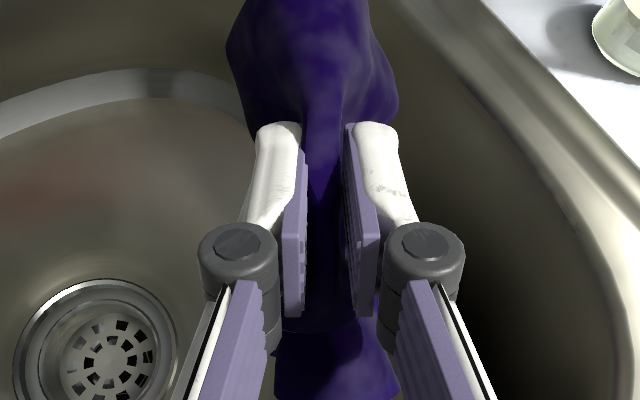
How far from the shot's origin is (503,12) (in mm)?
226

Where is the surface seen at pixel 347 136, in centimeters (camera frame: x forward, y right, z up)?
(13.6, 0.7, 1.6)

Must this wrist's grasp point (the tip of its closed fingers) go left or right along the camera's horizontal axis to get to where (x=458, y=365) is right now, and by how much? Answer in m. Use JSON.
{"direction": "right", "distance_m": 0.019}

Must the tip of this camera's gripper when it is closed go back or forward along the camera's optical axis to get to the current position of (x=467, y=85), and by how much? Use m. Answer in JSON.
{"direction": "forward", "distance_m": 0.077}

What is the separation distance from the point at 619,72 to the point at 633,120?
0.071ft

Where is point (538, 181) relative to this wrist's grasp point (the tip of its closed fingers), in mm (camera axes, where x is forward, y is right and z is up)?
(67, 78, 5)

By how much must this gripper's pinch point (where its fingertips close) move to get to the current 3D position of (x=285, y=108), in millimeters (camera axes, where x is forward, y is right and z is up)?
(15, -11, 23)

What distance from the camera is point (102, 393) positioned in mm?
348

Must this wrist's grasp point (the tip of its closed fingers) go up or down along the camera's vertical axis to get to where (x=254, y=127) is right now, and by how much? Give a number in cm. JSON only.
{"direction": "up", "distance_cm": 2.2}

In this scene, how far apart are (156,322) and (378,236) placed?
0.893 feet

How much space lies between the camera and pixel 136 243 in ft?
1.149

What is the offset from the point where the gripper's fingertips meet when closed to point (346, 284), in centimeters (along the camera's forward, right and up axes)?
(-0.3, 0.5, -2.2)

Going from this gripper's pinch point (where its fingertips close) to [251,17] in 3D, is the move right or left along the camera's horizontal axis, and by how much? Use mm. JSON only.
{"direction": "left", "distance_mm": 20}

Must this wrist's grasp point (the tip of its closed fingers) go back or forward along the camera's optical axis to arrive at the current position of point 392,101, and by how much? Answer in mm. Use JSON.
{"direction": "forward", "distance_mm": 42}

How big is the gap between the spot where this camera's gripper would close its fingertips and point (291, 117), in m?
0.026

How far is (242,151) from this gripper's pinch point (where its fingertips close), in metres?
0.248

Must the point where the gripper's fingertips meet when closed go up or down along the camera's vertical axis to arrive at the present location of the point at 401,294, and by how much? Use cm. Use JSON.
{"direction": "down", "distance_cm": 1.9}

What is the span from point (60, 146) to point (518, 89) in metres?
0.292

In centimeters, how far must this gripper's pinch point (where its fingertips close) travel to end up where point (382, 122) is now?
5.4

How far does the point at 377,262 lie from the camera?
11.0cm
